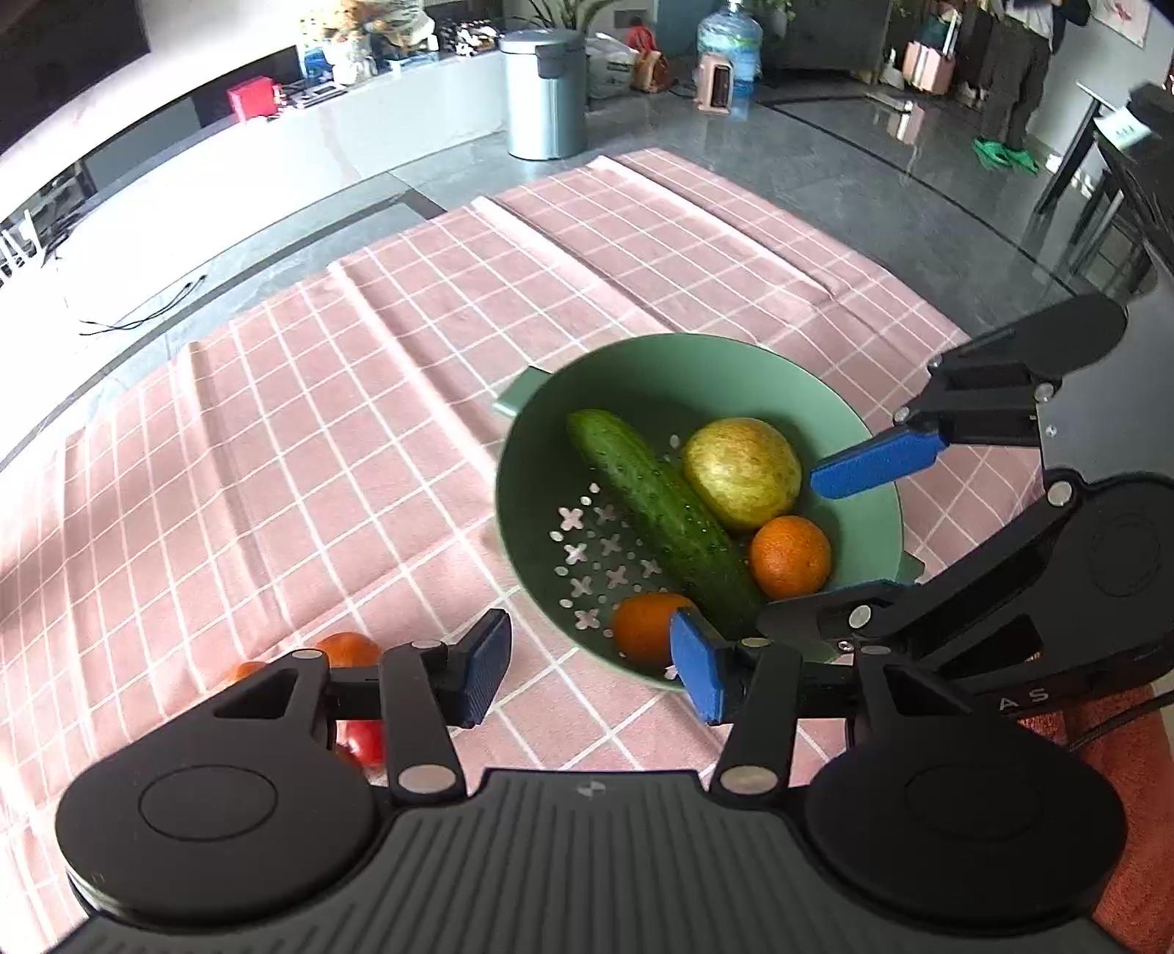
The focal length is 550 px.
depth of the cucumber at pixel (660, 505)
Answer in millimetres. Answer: The camera is 274 mm from the cucumber at pixel (660, 505).
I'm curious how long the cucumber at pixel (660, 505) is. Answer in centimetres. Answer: Roughly 14.4 cm at its longest.
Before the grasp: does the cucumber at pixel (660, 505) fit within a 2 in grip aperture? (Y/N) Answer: Y.
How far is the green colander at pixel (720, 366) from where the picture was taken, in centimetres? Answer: Around 30.8 cm.
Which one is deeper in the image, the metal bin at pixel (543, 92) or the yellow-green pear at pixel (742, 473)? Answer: The metal bin sits farther back.
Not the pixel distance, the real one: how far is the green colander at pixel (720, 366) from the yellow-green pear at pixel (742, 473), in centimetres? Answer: I get 7.1 cm.
